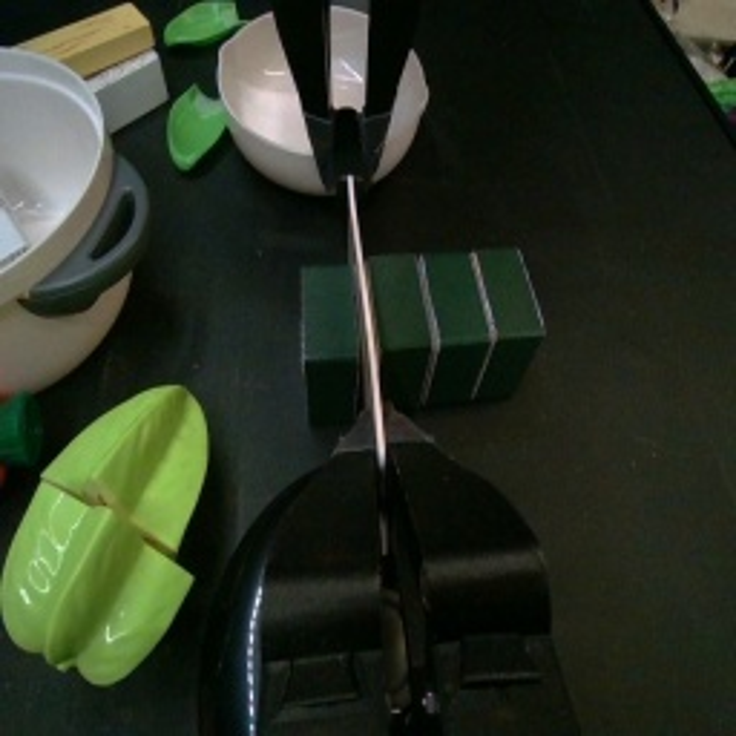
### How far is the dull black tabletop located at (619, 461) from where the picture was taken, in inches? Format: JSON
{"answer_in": 8.2}

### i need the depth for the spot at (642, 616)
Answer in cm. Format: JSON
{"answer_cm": 18.2}

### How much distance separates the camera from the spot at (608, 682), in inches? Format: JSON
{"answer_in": 6.7}

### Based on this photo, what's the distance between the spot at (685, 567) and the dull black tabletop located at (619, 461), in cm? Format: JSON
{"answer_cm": 4.1}

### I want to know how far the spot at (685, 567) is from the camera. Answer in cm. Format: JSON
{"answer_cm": 19.2}

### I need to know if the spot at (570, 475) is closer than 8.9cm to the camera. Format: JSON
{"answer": false}

